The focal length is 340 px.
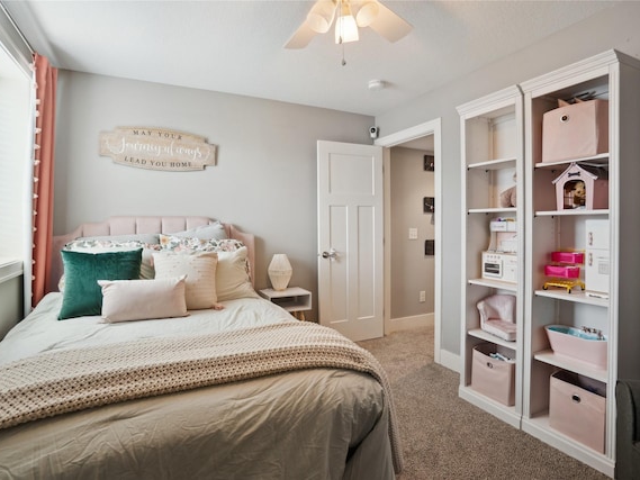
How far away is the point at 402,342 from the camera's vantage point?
3666mm

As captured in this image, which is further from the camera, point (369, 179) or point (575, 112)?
point (369, 179)

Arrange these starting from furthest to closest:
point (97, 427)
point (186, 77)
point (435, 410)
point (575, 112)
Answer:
point (186, 77) → point (435, 410) → point (575, 112) → point (97, 427)

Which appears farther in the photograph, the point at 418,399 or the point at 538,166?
the point at 418,399

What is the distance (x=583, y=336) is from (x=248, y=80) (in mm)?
2999

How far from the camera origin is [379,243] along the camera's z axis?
3.76 m

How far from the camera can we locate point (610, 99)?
1.74 meters

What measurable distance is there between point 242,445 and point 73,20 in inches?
98.8

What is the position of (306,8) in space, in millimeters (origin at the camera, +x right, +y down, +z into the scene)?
(-78, -1310, 1927)

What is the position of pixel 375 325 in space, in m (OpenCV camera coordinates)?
(0.60, 0.93, 3.76)

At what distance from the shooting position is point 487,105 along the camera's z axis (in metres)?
2.30

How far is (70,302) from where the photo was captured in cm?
185

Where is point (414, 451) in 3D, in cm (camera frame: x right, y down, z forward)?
(52, 116, 189)

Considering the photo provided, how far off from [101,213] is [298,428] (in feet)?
8.29

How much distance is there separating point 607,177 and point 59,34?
11.2 ft

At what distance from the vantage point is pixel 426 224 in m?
4.34

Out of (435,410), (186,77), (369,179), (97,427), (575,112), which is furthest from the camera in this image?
(369,179)

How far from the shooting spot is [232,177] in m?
3.20

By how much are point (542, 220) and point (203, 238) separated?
7.90 ft

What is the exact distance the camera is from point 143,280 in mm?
1995

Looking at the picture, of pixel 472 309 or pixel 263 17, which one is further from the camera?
pixel 472 309

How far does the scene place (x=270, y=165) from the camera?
11.1 feet

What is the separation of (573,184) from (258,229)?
246cm
